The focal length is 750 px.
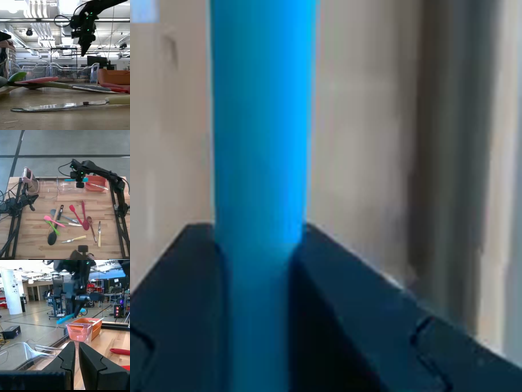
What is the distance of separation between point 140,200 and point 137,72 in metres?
0.045

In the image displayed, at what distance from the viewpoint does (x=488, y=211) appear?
0.939ft

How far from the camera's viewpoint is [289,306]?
0.099 m

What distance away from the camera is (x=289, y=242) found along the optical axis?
0.309ft

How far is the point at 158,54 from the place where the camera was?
246 mm

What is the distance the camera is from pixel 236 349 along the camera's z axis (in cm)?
9.3

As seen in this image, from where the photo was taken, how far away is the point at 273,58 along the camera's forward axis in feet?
0.280

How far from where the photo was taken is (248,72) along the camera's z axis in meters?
0.086

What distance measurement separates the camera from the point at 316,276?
0.294 ft

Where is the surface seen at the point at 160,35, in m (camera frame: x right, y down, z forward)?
(-0.056, -0.054, 0.245)

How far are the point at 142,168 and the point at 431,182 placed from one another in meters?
0.107

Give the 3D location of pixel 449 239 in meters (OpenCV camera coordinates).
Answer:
(0.043, 0.015, 0.286)

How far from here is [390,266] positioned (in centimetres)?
29.5

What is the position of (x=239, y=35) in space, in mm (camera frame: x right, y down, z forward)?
(-10, -18, 84)

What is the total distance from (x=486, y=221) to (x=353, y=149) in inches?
2.13
